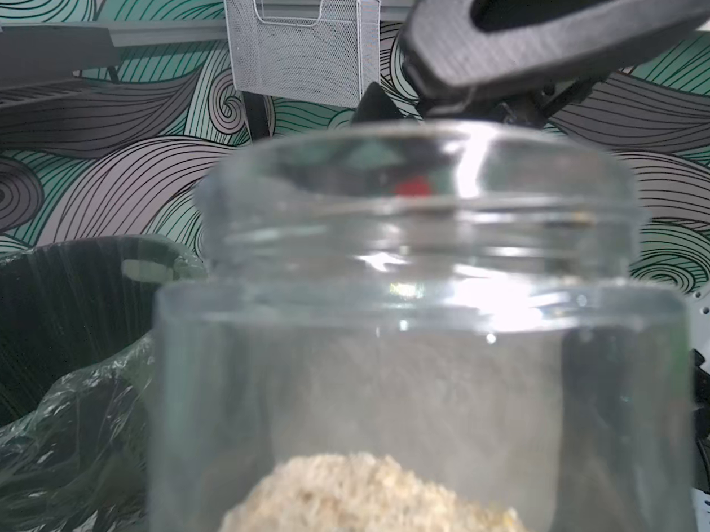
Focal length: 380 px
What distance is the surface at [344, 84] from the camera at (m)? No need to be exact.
0.64

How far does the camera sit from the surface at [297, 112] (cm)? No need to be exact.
80

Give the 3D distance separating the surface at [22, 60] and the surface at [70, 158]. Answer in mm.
219

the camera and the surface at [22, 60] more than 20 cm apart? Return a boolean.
true

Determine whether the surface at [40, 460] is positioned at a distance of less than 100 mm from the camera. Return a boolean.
false

